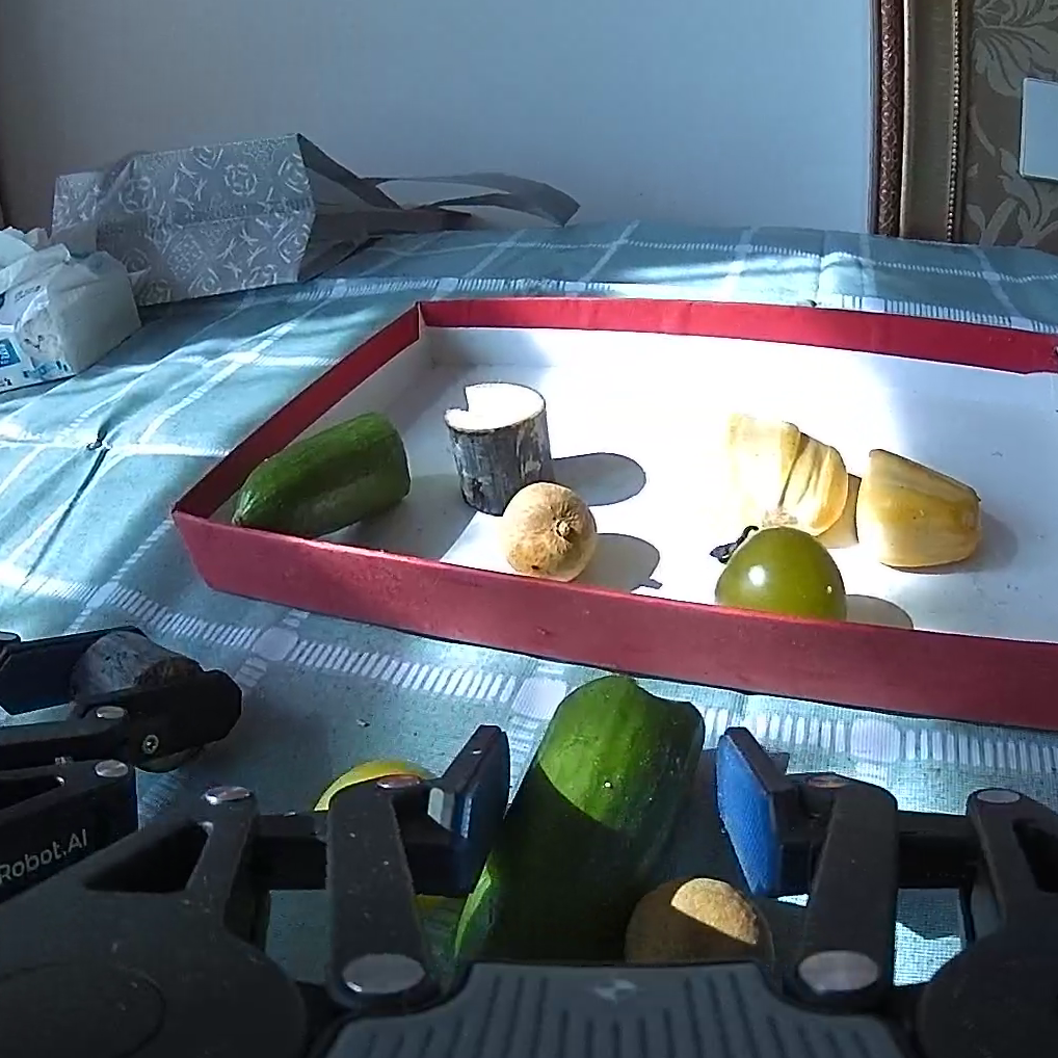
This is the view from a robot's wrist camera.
Please work out how wide the green tomato at column 777, row 573 is. Give it in mm. No need to be exact.
=> Roughly 29 mm
what is distance of the grey patterned bag to the camera
Give it in mm. No need to be exact.
=> Roughly 507 mm
The green cucumber at column 345, row 474 and the green tomato at column 777, row 573: which of them is farther from the lens?
=> The green cucumber
How much distance lies between the green tomato at column 777, row 573 and the green cucumber at column 345, row 474, point to point (mm)? No need to be exact.
=> Roughly 140 mm
